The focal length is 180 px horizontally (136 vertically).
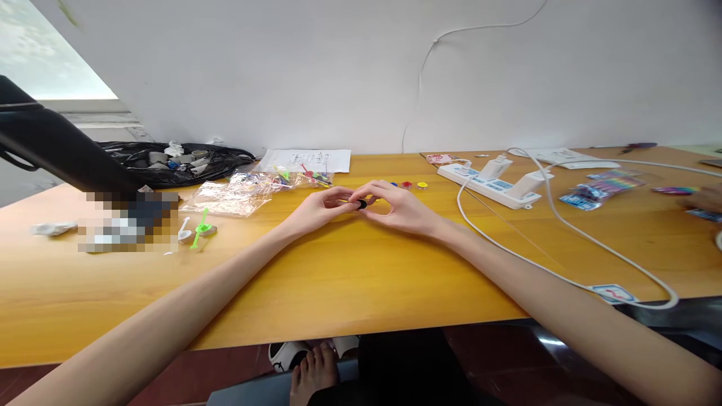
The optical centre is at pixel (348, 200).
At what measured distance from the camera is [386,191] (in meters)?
0.259

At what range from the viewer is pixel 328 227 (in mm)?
318

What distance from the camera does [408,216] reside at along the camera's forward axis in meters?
0.258

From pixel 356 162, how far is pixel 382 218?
37.2cm

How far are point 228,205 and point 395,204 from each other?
0.336 meters

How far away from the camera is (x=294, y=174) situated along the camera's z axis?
456 mm

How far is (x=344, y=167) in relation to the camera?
0.514m

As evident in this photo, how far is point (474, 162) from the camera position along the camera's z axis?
2.009 ft

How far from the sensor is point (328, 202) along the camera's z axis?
0.328 meters

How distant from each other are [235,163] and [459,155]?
73.0 cm

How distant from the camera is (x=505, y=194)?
1.231ft

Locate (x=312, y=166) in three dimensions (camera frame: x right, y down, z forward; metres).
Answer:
(-0.105, -0.132, 0.517)

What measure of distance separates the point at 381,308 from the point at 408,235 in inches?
5.55

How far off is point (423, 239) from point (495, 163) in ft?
0.992

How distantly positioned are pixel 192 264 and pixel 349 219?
9.90 inches

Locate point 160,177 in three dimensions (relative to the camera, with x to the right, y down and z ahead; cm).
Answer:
(-45.0, -7.4, 42.7)

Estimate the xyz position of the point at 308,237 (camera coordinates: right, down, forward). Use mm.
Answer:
(-68, 82, 298)

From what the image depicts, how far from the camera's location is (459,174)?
45.3 centimetres
